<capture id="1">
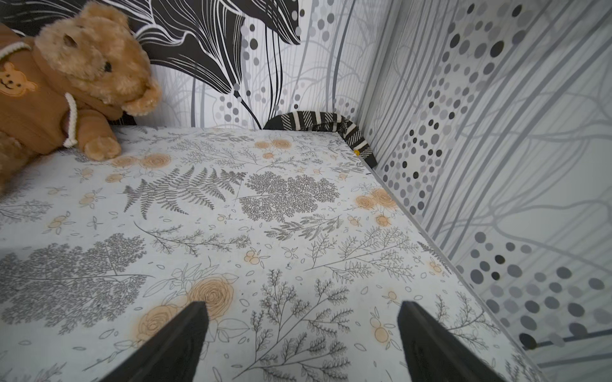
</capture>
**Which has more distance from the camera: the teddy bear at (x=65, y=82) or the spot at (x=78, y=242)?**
The teddy bear at (x=65, y=82) is the more distant one.

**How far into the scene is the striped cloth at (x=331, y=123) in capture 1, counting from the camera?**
I'd estimate 50.7 centimeters.

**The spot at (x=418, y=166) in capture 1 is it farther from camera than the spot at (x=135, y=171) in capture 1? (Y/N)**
Y

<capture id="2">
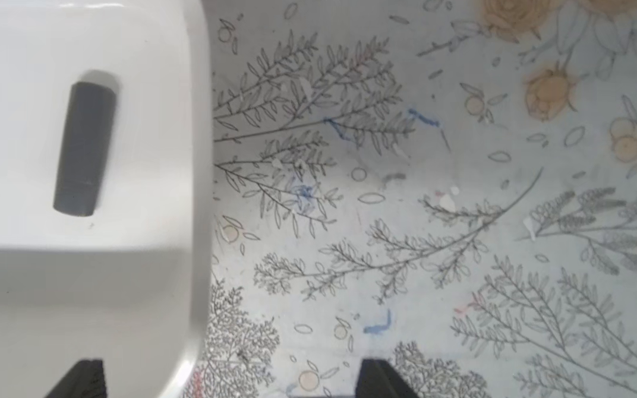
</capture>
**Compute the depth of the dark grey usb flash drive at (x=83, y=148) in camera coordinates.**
15.4 centimeters from the camera.

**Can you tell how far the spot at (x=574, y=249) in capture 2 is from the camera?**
Somewhere near 20.2 centimeters.

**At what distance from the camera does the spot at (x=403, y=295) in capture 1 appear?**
It's 22.6 centimeters away.

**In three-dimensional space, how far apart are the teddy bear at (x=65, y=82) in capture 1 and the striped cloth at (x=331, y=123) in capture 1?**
They're about 44.2 centimeters apart.

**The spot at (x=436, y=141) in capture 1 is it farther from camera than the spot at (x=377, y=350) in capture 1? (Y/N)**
Y

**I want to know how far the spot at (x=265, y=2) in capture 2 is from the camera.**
Around 16.5 centimeters.

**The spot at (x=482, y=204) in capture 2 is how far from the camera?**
About 19.3 centimeters from the camera.

